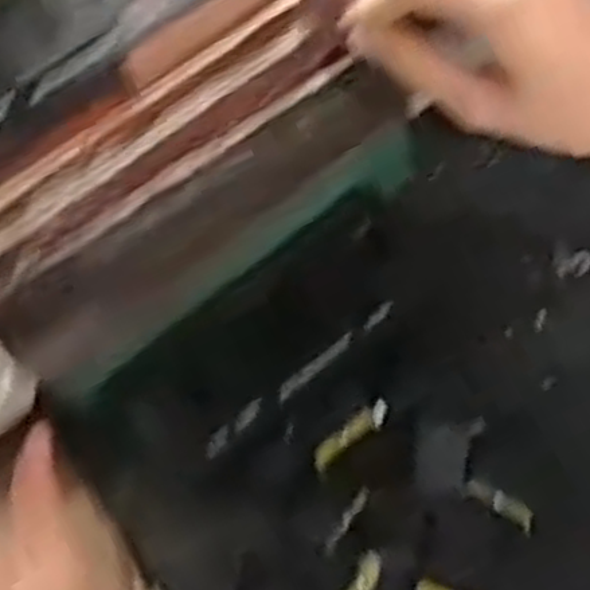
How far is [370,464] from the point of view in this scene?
15.68 inches

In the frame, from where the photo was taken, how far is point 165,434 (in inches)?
16.01

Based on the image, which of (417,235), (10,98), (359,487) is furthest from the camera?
(417,235)

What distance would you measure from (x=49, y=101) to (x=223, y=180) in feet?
0.26

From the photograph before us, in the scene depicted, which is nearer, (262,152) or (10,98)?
(10,98)

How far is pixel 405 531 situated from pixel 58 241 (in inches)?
7.00

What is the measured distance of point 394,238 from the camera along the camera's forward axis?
0.44m

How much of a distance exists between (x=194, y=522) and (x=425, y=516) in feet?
0.31

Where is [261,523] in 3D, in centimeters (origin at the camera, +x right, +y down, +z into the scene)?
(-1.3, 9.2, 39.9)

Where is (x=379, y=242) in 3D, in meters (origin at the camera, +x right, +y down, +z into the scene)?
(0.038, -0.024, 0.438)

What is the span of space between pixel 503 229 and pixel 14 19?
0.23 m

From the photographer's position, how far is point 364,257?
43.4cm

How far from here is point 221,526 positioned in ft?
1.32

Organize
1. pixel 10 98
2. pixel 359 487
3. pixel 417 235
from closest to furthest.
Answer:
pixel 10 98 → pixel 359 487 → pixel 417 235

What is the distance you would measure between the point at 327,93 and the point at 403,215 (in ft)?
0.25

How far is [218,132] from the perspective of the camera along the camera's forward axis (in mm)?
394

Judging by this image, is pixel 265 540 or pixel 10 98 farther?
pixel 265 540

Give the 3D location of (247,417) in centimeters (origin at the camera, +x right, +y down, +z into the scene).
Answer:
(-1.9, 4.9, 39.6)

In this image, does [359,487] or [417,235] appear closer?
[359,487]

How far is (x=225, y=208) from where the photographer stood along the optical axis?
405 mm

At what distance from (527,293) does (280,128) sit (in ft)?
0.45

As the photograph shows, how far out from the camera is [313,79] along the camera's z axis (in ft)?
1.29

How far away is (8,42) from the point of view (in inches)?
14.33
